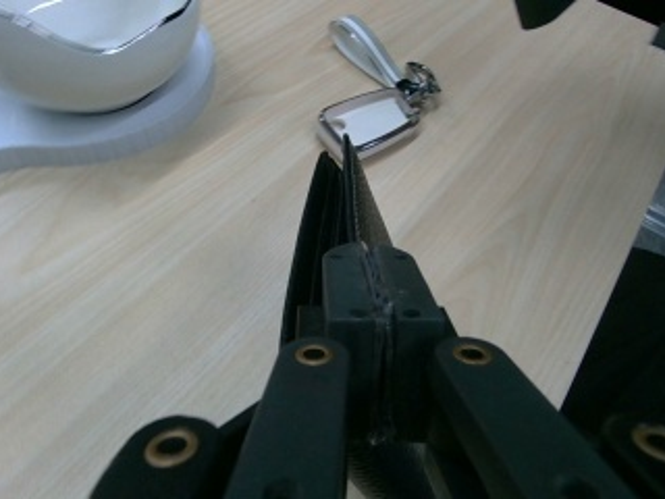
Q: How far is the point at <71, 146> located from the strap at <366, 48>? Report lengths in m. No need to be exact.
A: That's roughly 0.20 m.
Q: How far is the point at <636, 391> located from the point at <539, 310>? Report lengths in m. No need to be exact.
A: That's roughly 0.07 m.
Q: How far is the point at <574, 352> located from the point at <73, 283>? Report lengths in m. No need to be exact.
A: That's roughly 0.25 m.
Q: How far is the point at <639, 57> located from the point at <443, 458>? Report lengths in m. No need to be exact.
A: That's roughly 0.44 m.
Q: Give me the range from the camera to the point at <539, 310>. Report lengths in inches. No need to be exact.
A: Close to 9 in.
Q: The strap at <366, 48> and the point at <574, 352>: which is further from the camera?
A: That would be the strap at <366, 48>.
